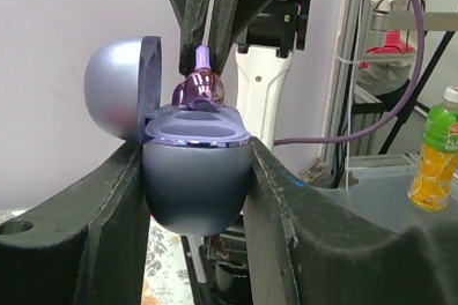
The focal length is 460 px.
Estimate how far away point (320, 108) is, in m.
0.85
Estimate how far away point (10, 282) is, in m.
0.05
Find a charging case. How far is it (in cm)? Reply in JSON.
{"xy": [196, 160], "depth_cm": 10.3}
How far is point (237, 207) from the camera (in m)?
0.11
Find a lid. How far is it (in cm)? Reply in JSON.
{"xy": [124, 69], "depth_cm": 10.7}
